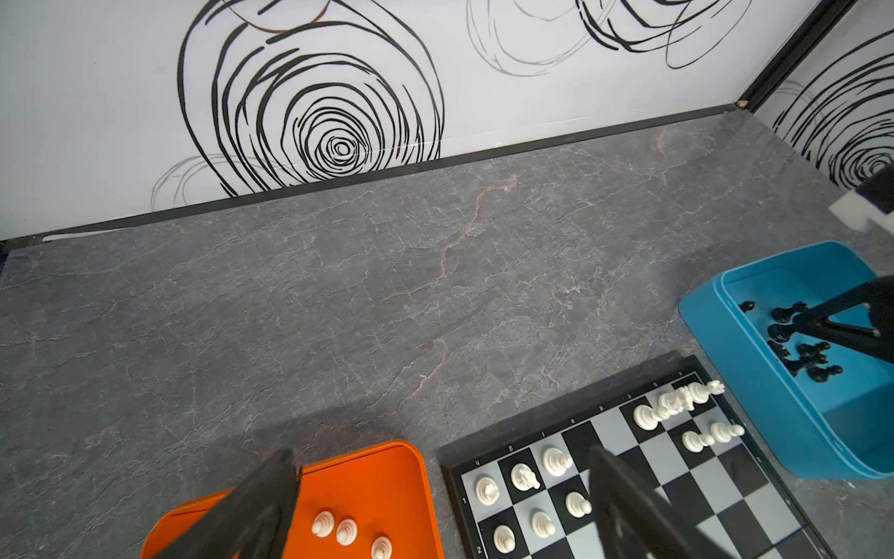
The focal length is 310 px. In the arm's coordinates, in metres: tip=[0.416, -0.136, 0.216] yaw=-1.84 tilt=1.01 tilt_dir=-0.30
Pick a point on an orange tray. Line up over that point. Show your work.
Orange tray: pixel (386, 501)
Going straight down, the gripper lands at: (430, 479)
Offset right in the image ≈ -0.036 m
Offset up in the image ≈ -0.015 m
Image right, in the arm's axes = (cos(yaw), sin(yaw)) = (cos(-1.84), sin(-1.84)) = (-0.266, -0.964)
Image up, in the arm's axes = (-sin(yaw), cos(yaw)) = (0.964, -0.266)
Move = offset right · image right + offset up · image up = -0.036 · (-0.266, -0.964) + (-0.015) · (0.964, -0.266) = (-0.005, 0.039) m
Goal = tip + move = (0.416, -0.136) + (-0.005, 0.039) = (0.411, -0.097) m
Distance to move = √((-0.005)² + 0.039²) = 0.039 m
Lined up already (within 0.02 m)? 0.039 ≥ 0.02, so no
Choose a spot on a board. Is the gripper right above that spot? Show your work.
Board: pixel (721, 486)
Going straight down, the gripper lands at: (430, 479)
Offset right in the image ≈ 0.249 m
Offset up in the image ≈ -0.008 m
Image right, in the arm's axes = (cos(yaw), sin(yaw)) = (cos(-1.84), sin(-1.84)) = (-0.266, -0.964)
Image up, in the arm's axes = (-sin(yaw), cos(yaw)) = (0.964, -0.266)
Move = offset right · image right + offset up · image up = 0.249 · (-0.266, -0.964) + (-0.008) · (0.964, -0.266) = (-0.074, -0.238) m
Goal = tip + move = (0.416, -0.136) + (-0.074, -0.238) = (0.342, -0.374) m
Distance to move = √((-0.074)² + (-0.238)²) = 0.249 m
Lined up (within 0.02 m)? 0.249 ≥ 0.02, so no
